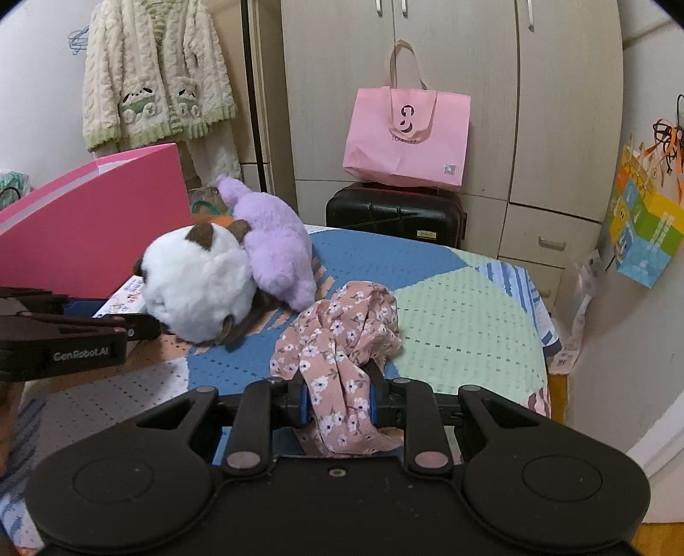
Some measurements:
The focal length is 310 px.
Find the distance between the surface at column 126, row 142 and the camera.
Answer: ~0.759 m
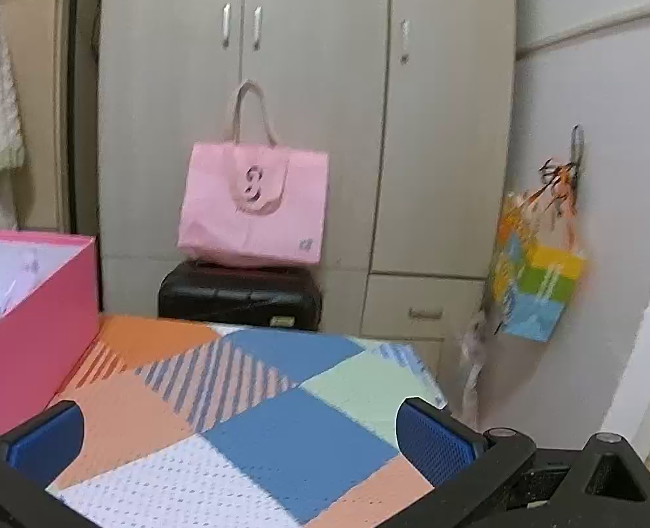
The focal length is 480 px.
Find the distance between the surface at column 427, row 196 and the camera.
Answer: ~1.235 m
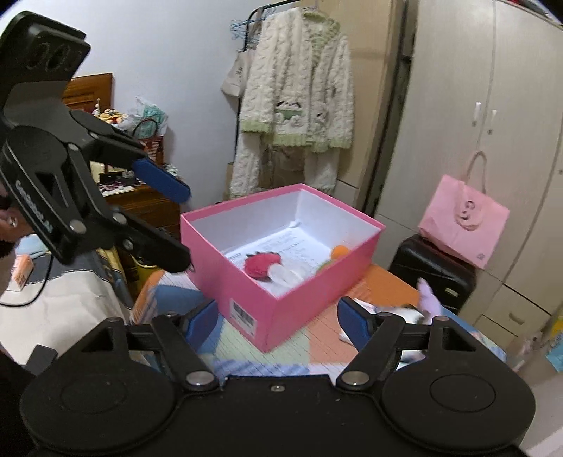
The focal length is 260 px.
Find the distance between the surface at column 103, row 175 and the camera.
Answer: ~0.996 m
